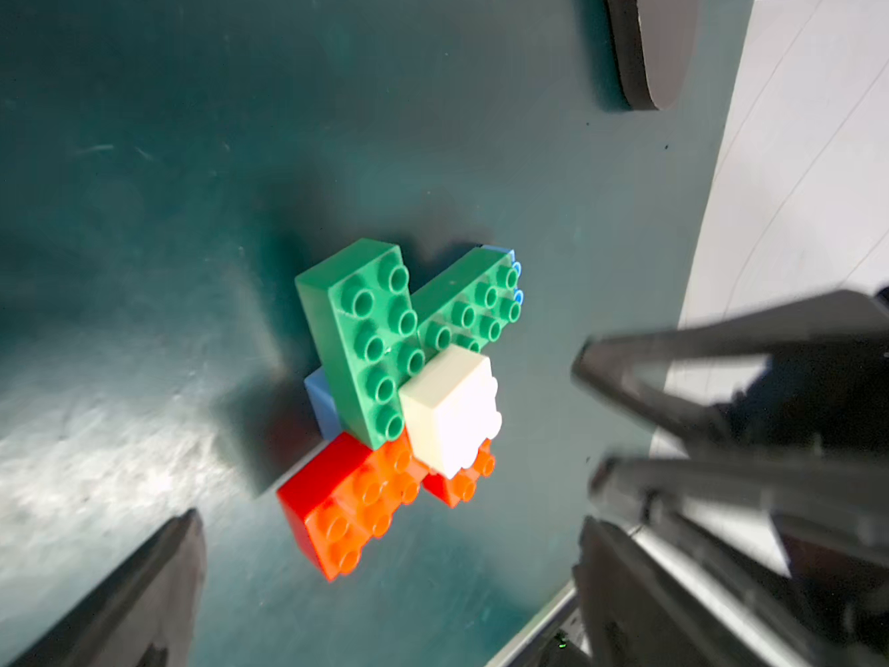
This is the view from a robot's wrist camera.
> The gripper must shift which way to line up with the white square brick @ (450, 394), left or right?
(A) left (B) right
B
> Does reaching the green lego brick @ (353, 291) mean moving the hand left or right?
(A) left (B) right
A
> How far to go forward till I'm level with the white square brick @ (450, 394)?
(A) 1.5 cm (B) 2.9 cm (C) 11.1 cm (D) 5.7 cm
D
